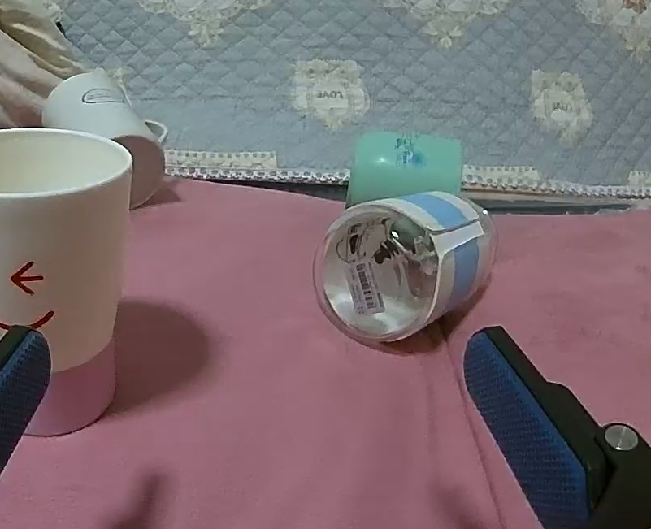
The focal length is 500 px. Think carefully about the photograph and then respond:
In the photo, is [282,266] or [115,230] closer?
[115,230]

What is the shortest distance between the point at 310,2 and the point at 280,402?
48.7 centimetres

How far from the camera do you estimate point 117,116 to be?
34.2 cm

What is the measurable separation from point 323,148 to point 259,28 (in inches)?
6.78

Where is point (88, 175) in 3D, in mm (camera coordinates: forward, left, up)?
(173, 90, 32)

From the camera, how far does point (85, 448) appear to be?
6.73 inches

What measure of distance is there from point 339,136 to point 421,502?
1.392 feet

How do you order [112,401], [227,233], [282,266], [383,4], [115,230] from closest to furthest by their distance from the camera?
[115,230], [112,401], [282,266], [227,233], [383,4]

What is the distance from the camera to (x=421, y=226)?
0.259 m

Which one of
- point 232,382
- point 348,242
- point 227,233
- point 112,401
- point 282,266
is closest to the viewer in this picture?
point 112,401

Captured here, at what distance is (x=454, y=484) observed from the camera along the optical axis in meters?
0.197

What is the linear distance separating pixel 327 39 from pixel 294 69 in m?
0.055

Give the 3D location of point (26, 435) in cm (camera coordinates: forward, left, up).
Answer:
(16.6, 11.5, -7.4)

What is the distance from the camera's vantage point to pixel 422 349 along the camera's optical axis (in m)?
0.292

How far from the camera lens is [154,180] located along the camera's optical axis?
1.219 feet

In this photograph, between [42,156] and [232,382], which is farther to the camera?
[232,382]

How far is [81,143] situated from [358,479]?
0.171 m

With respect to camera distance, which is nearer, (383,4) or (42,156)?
(42,156)

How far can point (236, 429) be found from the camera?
200 mm

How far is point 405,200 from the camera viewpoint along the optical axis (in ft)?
0.937

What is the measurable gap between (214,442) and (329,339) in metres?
0.100

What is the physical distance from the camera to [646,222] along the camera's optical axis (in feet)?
1.496

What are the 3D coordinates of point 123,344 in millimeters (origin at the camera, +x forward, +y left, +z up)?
(230, 97, -42)
